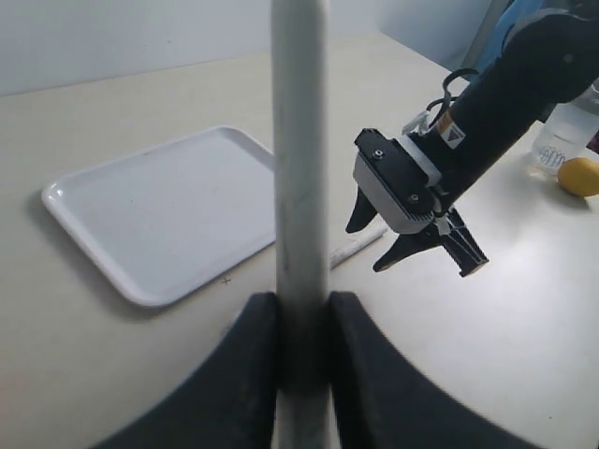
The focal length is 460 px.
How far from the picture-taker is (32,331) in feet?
1.18

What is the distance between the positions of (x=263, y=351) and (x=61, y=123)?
0.56 m

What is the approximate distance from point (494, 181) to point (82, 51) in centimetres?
59.1

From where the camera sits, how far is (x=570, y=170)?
683 mm

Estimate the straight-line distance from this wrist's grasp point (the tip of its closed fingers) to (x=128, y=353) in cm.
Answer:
29.2

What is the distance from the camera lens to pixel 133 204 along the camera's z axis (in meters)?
0.48

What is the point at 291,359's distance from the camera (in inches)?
4.19

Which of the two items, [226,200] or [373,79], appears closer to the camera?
[226,200]

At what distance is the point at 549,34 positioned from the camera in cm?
28.5

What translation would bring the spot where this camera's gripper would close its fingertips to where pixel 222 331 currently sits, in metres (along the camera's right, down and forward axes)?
(-0.066, 0.078, 0.276)

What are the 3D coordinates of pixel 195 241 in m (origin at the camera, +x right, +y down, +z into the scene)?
(-0.103, 0.038, 0.461)

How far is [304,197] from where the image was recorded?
0.10m

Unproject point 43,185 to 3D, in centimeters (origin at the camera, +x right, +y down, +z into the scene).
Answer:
(-26.0, -1.8, 47.6)

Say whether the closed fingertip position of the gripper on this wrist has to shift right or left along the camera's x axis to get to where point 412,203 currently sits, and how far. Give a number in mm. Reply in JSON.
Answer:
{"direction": "right", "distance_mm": 82}

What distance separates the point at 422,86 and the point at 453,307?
1.682 ft

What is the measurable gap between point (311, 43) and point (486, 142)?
26.9 centimetres

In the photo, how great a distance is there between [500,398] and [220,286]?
0.875 feet

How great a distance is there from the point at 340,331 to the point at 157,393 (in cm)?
29.9

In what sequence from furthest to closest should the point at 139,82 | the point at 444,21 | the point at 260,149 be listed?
the point at 444,21 > the point at 139,82 > the point at 260,149

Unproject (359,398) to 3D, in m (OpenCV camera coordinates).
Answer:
(0.010, 0.030, 0.072)

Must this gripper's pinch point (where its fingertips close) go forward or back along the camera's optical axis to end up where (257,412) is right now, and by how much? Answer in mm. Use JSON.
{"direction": "back", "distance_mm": 45}

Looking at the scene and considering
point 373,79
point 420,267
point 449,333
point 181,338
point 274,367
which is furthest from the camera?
point 373,79

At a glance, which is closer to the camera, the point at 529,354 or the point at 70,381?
the point at 70,381

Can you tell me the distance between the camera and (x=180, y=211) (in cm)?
48.7

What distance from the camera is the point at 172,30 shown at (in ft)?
2.20

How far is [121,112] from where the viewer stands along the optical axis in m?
0.60

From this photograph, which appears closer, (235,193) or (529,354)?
(529,354)
